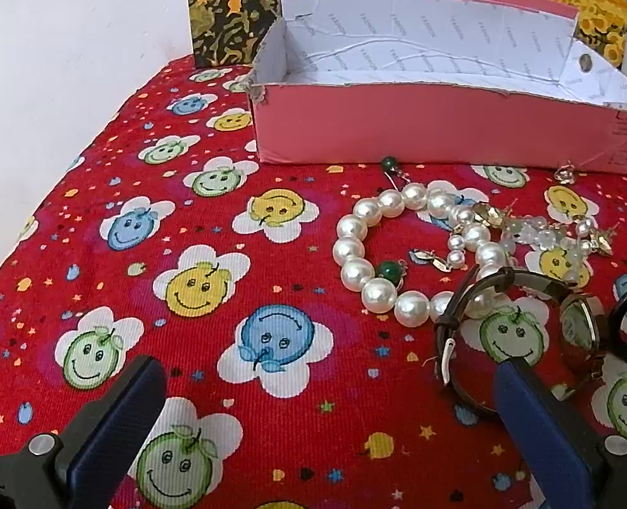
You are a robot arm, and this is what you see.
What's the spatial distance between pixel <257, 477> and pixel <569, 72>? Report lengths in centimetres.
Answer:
41.2 cm
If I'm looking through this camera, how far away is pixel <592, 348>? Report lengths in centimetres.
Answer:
10.7 cm
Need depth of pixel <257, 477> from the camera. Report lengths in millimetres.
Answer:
105 mm
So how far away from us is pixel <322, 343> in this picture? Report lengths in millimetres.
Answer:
139 mm
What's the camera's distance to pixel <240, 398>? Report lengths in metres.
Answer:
0.125 m
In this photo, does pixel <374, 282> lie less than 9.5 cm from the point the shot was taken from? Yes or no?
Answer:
No
